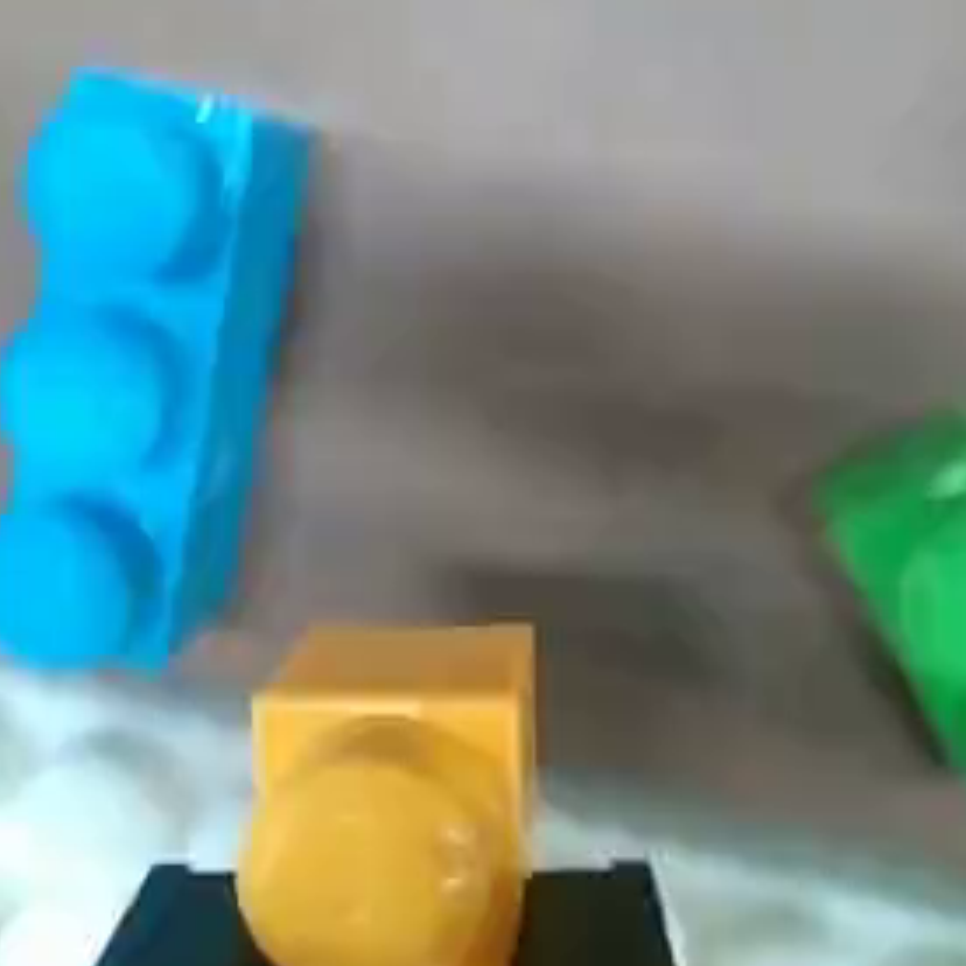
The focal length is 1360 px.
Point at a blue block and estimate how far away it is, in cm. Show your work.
Pixel: (162, 190)
Endpoints: (90, 668), (177, 93)
Apparent size = √((177 - 90)² + (668 - 93)²) = 582 px
Real size ≈ 9.0 cm
Depth = focal length · real size / apparent size = 1360 · 9.0 / 582 = 21.0 cm
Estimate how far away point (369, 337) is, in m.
0.252
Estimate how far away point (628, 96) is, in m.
0.239
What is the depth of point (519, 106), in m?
0.241
